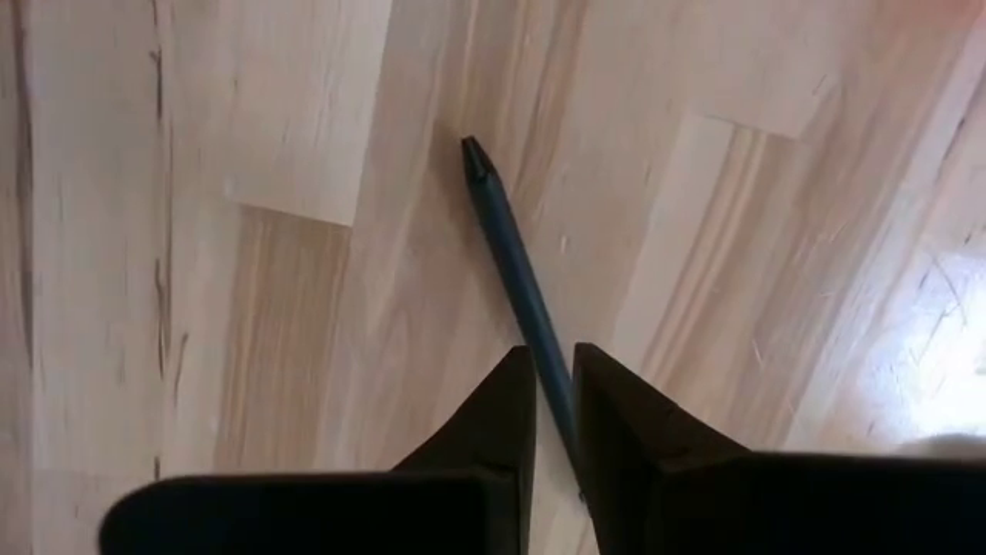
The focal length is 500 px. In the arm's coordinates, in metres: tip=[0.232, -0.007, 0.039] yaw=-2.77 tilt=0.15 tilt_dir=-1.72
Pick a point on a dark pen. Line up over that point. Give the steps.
Dark pen: at (509, 245)
Where the gripper would land: (525, 302)
Gap right in the image ≈ -0.005 m
Gap up in the image ≈ 0.018 m
Image right, in the arm's axes = (cos(yaw), sin(yaw)) = (cos(-2.77), sin(-2.77)) = (-0.932, -0.363)
Image up, in the arm's axes = (-sin(yaw), cos(yaw)) = (0.363, -0.932)
Move = gap right × image right + gap up × image up = -0.005 × (-0.932, -0.363) + 0.018 × (0.363, -0.932) = (0.011, -0.015) m
Goal = tip + move = (0.232, -0.007) + (0.011, -0.015) = (0.243, -0.022) m
Distance to move = √(0.011² + (-0.015)²) = 0.019 m
Lined up before the move (within 0.02 m)? 0.019 < 0.02, so yes
